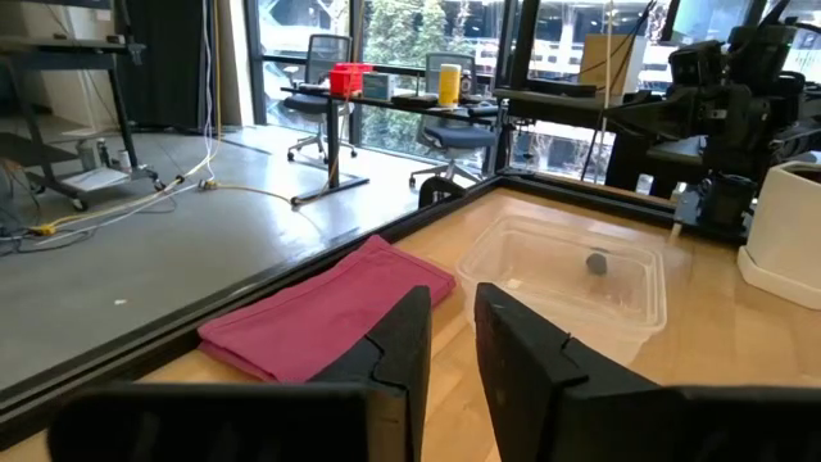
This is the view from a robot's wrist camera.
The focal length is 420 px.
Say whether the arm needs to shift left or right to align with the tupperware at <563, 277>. Right
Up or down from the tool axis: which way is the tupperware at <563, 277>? Down
